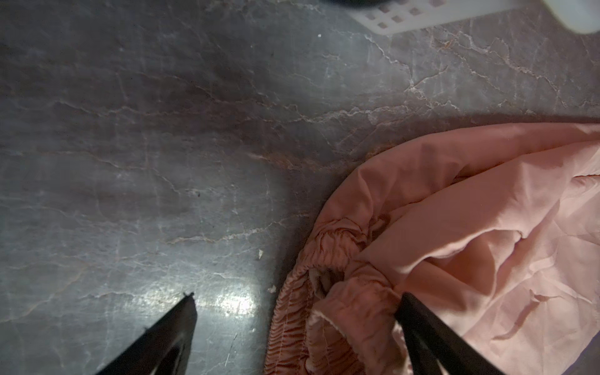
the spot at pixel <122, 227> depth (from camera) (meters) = 0.123
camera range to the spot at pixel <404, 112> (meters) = 0.181
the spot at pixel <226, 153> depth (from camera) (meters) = 0.137
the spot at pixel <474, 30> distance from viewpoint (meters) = 0.197
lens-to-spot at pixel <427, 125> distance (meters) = 0.192
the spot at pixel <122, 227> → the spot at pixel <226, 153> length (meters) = 0.071
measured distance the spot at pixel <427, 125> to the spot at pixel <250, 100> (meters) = 0.159
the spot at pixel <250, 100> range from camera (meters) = 0.138
